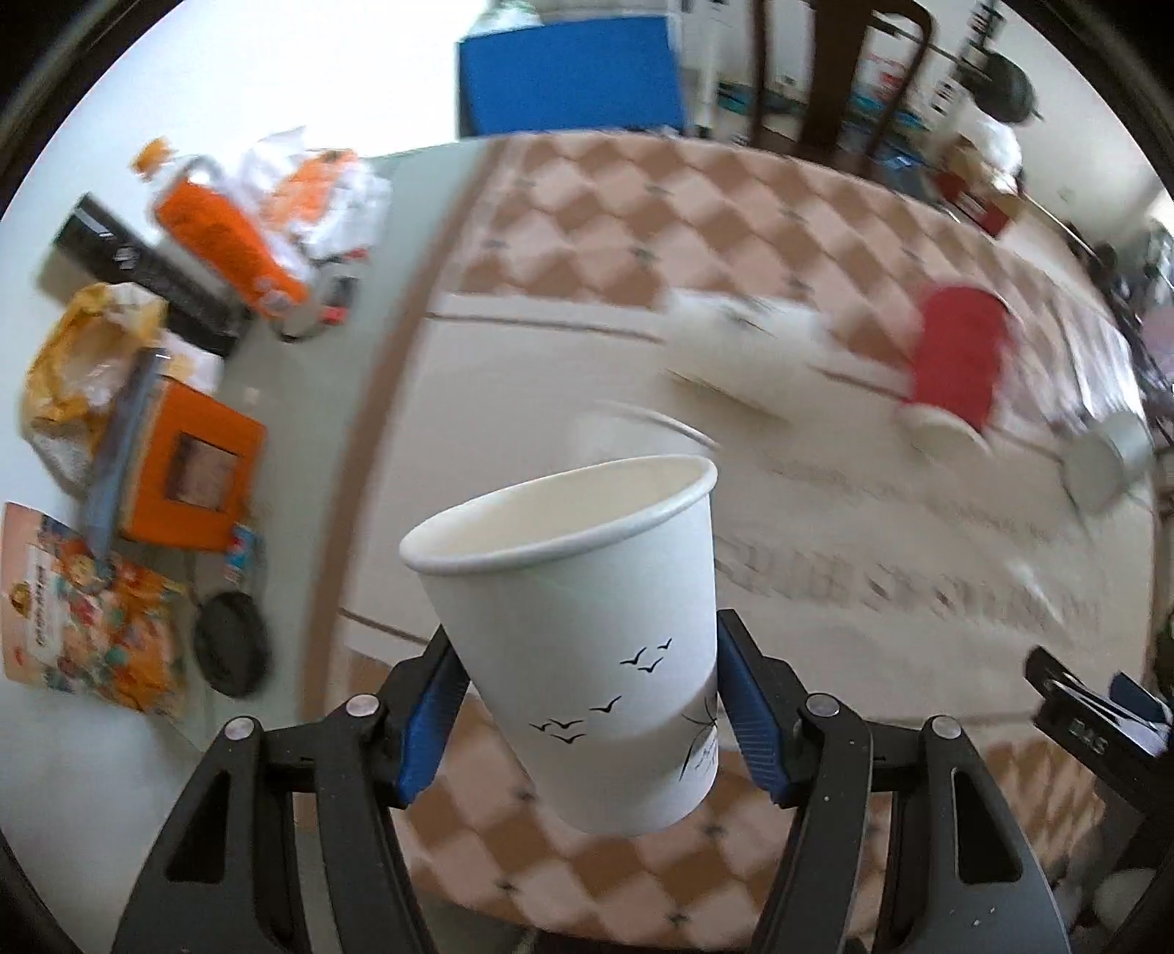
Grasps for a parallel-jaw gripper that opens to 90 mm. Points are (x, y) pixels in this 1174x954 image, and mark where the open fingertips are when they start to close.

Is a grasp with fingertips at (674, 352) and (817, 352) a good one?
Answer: No

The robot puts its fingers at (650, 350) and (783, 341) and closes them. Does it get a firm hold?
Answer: No

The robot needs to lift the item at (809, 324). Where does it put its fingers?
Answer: [[743, 291], [752, 420]]

